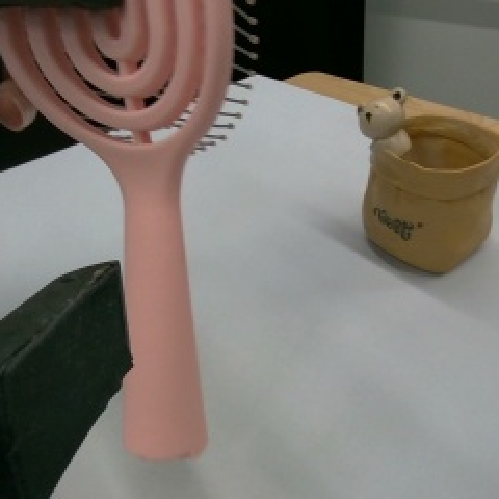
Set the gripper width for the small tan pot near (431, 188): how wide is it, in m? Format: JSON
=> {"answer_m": 0.074}
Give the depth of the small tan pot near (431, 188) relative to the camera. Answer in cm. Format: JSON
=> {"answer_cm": 25.1}
